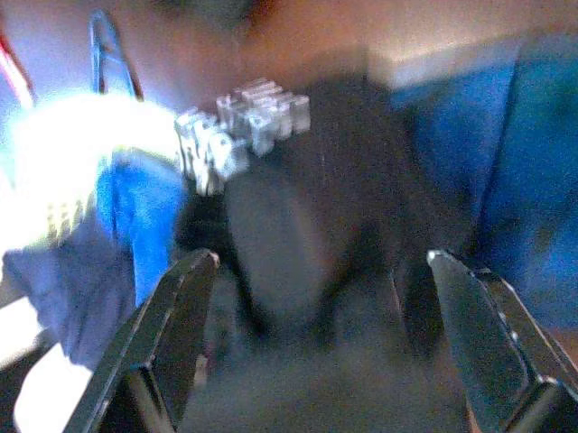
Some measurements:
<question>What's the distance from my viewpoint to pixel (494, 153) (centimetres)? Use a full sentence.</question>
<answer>The depth of pixel (494, 153) is 15.9 centimeters.</answer>
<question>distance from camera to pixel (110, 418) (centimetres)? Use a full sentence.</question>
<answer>The distance from the camera to pixel (110, 418) comes out to 6.0 centimeters.</answer>
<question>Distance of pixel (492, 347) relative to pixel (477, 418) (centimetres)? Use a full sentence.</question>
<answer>Between pixel (477, 418) and pixel (492, 347), the distance is 1.8 centimeters.</answer>
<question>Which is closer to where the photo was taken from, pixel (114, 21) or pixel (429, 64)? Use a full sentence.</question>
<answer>Of pixel (114, 21) and pixel (429, 64), nearest the camera position is pixel (429, 64).</answer>
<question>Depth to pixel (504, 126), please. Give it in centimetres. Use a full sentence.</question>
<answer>The picture puts pixel (504, 126) at a depth of 15.5 centimeters.</answer>
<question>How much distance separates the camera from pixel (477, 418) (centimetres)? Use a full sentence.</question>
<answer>The picture puts pixel (477, 418) at a depth of 8.1 centimeters.</answer>
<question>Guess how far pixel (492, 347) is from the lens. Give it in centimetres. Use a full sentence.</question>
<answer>Pixel (492, 347) has a depth from the camera of 7.6 centimeters.</answer>
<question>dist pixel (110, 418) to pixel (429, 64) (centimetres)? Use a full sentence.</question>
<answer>distance from pixel (110, 418) to pixel (429, 64) is roughly 18.2 centimeters</answer>
